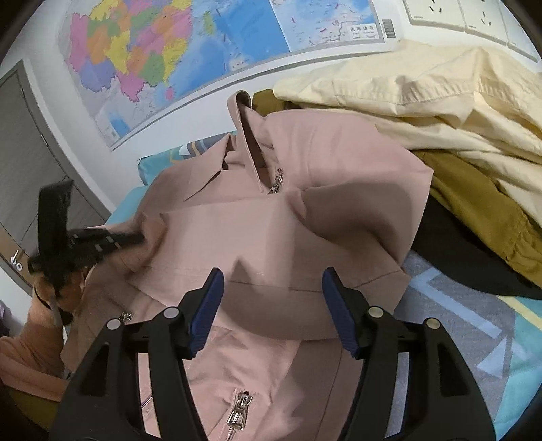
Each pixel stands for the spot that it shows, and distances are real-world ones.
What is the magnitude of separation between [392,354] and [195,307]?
0.254ft

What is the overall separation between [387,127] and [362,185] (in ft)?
0.16

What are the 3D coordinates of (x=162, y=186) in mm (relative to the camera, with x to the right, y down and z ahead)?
(-194, -67, 337)

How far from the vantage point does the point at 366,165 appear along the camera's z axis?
139 mm

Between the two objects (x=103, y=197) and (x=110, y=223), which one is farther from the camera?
(x=103, y=197)

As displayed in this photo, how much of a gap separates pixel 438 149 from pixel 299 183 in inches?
4.76

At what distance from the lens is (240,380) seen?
5.05 inches

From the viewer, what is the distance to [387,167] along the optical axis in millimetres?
129

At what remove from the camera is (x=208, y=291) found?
92 mm

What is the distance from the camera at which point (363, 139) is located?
142mm

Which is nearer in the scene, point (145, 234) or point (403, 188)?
point (403, 188)

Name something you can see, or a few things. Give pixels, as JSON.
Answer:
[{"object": "coloured map", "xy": [190, 51]}, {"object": "orange sleeve", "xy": [37, 336]}, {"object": "cream garment", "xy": [440, 98]}, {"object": "teal patterned bedspread", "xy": [474, 326]}]

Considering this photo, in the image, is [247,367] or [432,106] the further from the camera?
[247,367]

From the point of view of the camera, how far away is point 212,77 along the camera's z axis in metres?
0.29

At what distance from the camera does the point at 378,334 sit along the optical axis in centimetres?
6.0

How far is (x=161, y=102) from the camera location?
1.229 ft

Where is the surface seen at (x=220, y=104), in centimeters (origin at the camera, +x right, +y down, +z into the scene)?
(-9.3, -22.1, 33.5)

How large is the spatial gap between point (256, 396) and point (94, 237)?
0.855ft
